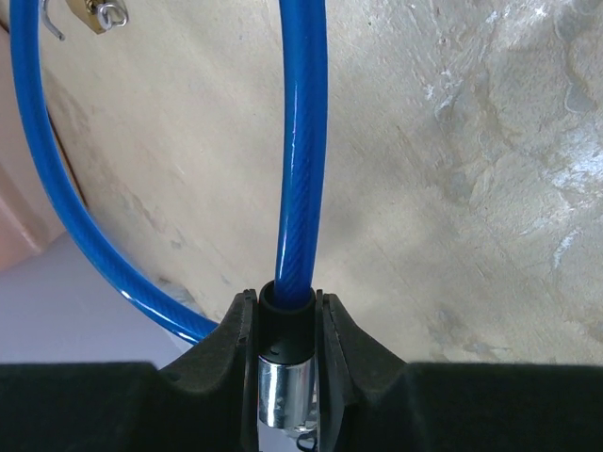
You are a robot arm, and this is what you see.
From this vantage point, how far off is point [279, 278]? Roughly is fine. ~13 centimetres
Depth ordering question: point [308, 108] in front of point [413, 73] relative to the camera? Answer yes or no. Yes
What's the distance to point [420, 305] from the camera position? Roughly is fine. ~23 centimetres
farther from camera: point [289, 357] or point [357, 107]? Point [357, 107]
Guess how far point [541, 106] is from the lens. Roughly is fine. ~13 centimetres
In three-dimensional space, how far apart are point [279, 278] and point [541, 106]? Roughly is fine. ~10 centimetres
